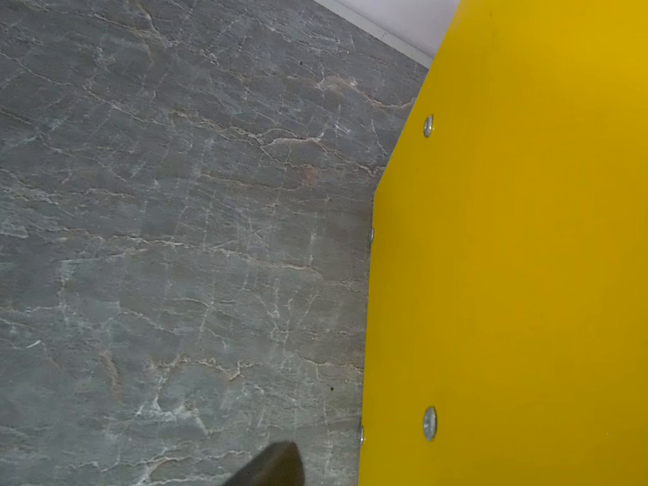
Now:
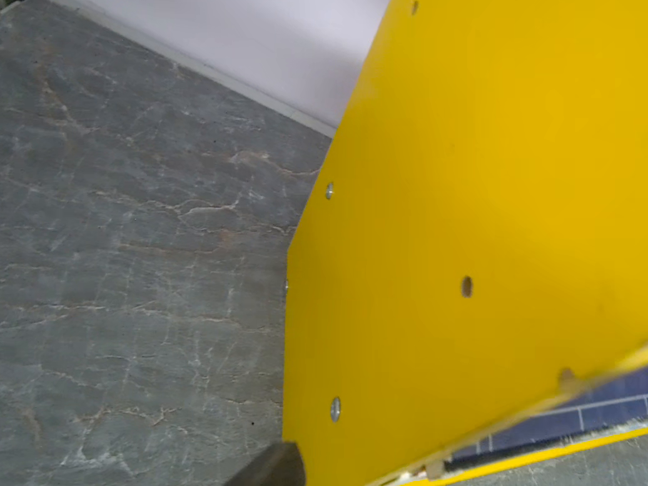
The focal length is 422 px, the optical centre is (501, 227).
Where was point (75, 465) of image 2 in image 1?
[151, 416]
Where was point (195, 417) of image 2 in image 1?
[272, 376]
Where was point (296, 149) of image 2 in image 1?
[386, 77]
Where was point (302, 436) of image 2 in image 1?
[385, 425]
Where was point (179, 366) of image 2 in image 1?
[258, 317]
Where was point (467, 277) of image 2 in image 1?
out of view
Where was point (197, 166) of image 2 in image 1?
[282, 90]
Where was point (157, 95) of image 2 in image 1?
[242, 7]
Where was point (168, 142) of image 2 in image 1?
[252, 62]
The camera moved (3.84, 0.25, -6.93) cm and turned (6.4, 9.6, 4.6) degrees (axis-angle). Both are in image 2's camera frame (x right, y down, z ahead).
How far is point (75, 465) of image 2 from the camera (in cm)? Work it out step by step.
Match in image 1: (151, 416)
Lens distortion: small, but non-square pixels can throw off triangulation
Depth by eye: about 24.8 cm
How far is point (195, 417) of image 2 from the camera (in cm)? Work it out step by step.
Match in image 1: (272, 376)
Lens distortion: small, but non-square pixels can throw off triangulation
Depth by eye: about 28.9 cm
